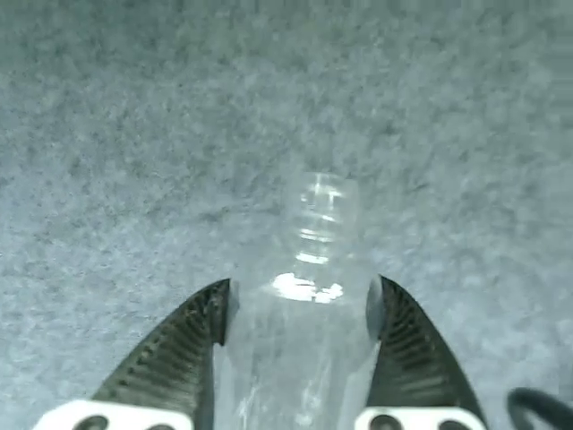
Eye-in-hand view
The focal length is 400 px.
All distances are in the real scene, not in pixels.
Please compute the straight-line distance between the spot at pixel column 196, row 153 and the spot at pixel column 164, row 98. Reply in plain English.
About 3.1 centimeters, straight-line.
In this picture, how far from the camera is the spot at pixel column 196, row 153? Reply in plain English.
Depth: 19.5 centimeters.
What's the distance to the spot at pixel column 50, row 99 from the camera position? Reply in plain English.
Maybe 20.7 centimeters.
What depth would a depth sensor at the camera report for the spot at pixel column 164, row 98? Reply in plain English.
I'd say 19.6 centimeters.
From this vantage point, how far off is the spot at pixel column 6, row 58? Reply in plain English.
It's about 21.0 centimeters away.
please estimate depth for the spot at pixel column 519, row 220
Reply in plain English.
It's about 17.2 centimeters away.
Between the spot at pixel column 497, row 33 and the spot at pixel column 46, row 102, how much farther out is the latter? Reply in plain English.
Looks like 3.7 centimeters.
